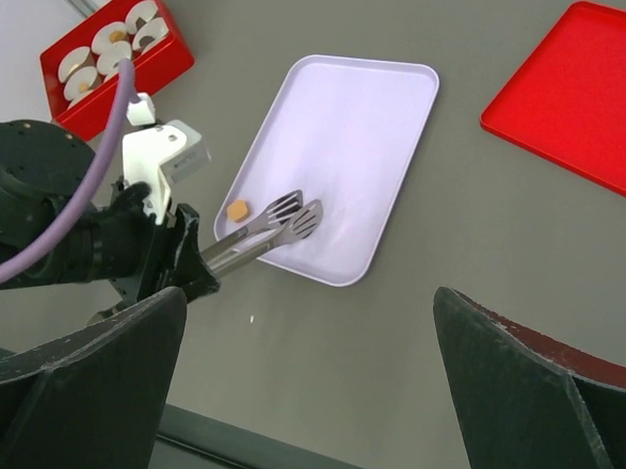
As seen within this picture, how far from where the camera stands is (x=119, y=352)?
9.9 centimetres

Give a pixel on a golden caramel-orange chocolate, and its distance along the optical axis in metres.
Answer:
(237,209), 0.554 metres

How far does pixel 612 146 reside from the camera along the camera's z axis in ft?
1.405

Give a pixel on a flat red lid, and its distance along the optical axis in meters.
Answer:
(586, 95), 0.458 meters

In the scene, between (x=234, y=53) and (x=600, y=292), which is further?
(x=234, y=53)

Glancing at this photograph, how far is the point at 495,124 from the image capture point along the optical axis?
1.579 feet

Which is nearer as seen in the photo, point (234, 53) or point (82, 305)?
point (82, 305)

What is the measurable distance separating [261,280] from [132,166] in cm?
23.8

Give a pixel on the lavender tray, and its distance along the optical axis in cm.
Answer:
(351,117), 55.5 cm

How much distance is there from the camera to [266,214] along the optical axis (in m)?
0.490

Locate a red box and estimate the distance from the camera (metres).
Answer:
(111, 48), 0.764 metres

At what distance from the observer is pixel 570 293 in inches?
15.50

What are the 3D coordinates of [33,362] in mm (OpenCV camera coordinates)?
(-54, 25, 81)

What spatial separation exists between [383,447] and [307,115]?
16.56 inches

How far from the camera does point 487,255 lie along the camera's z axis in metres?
0.433

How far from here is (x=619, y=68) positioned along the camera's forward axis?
0.456 m

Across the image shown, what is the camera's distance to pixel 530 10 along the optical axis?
0.522m

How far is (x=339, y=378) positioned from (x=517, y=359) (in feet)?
1.230

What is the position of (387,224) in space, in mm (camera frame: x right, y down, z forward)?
(87, -12, 484)

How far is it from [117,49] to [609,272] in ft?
2.703

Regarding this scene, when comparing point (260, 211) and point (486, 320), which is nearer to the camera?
point (486, 320)
